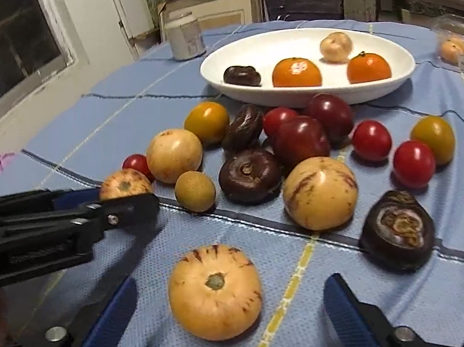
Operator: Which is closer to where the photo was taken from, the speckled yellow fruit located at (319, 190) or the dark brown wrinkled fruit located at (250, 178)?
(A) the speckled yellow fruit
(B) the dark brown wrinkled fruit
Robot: A
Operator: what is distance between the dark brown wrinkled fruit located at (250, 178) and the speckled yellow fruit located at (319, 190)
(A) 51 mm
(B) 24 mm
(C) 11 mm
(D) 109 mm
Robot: A
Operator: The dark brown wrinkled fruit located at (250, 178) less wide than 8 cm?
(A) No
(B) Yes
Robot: B
